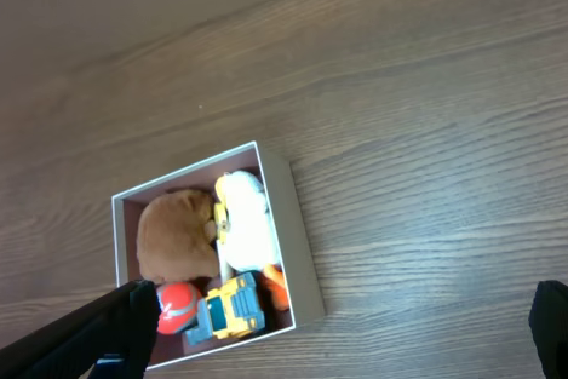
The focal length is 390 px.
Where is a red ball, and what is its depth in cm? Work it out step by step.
Location: (177, 294)
Endpoints: (179, 282), (179, 332)
Apparent span = 332 − 282 = 50 px
Physical span ≈ 5.2 cm
Depth = focal length × physical span ÷ apparent span = 390 × 5.2 ÷ 50 = 40.6 cm
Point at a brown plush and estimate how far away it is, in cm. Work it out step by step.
Location: (177, 228)
Endpoints: (171, 192), (180, 279)
Apparent span = √((180 − 171)² + (279 − 192)²) = 87 px
Physical span ≈ 9.8 cm
Depth = focal length × physical span ÷ apparent span = 390 × 9.8 ÷ 87 = 43.9 cm
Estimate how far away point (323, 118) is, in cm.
50.5
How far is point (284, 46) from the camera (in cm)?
55.4
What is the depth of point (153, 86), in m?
0.606
